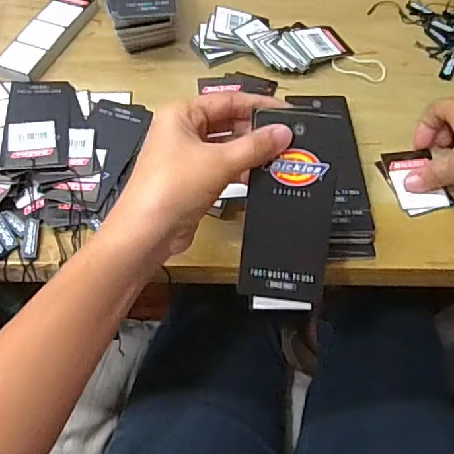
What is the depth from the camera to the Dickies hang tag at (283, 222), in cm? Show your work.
Edges: (297, 107), (278, 310)
Actual span parallel to the image plane ≈ 11.9 cm
Apparent span = √((297 − 278)² + (310 − 107)²) = 204 px
Focal length ≈ 530 px
Distance from the camera = focal length × actual span / apparent span = 530 × 11.9 / 204 = 30.9 cm
